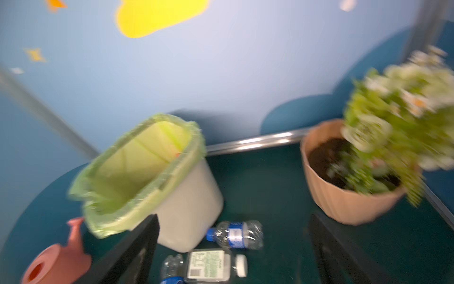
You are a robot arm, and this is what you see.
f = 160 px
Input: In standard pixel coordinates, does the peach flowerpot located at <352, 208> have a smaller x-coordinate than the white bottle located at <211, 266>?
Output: no
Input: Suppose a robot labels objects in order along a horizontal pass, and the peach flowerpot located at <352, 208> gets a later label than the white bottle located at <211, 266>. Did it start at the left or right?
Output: left
